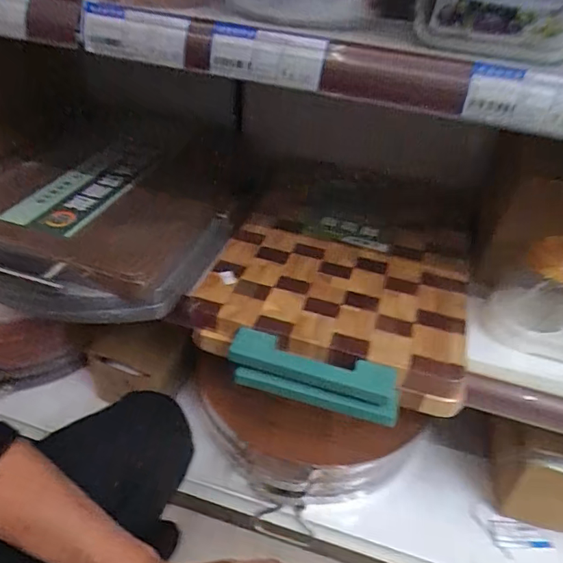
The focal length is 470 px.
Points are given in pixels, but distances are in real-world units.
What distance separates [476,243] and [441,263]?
4.8cm

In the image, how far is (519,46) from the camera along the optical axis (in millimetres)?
365

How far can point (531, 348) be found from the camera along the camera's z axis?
535 millimetres

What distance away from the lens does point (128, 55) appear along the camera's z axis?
394mm

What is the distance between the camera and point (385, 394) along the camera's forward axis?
42.3 cm

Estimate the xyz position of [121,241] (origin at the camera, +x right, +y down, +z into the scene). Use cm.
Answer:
(-18.6, -4.7, 54.6)

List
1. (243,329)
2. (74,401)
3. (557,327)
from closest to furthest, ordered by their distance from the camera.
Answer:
1. (243,329)
2. (557,327)
3. (74,401)

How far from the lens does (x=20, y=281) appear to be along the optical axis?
1.607 feet

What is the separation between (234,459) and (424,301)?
36.9 cm

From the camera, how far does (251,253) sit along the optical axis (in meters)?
0.560

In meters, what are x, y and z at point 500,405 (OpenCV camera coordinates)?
(0.236, 0.133, 0.506)

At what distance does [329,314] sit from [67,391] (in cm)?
56.1

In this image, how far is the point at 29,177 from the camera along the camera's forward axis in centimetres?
60.7

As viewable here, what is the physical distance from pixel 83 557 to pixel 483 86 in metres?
0.461

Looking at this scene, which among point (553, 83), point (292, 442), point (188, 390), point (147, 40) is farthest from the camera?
point (188, 390)

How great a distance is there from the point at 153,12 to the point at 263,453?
1.776 ft

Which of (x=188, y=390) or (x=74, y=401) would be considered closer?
(x=188, y=390)

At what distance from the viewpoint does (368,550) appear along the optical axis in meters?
0.668

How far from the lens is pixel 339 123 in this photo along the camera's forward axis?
422 millimetres

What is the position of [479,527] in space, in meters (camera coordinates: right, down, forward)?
(0.287, 0.356, 0.679)

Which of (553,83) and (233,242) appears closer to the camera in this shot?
(553,83)

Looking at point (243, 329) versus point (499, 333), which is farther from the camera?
point (499, 333)

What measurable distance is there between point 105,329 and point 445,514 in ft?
1.956
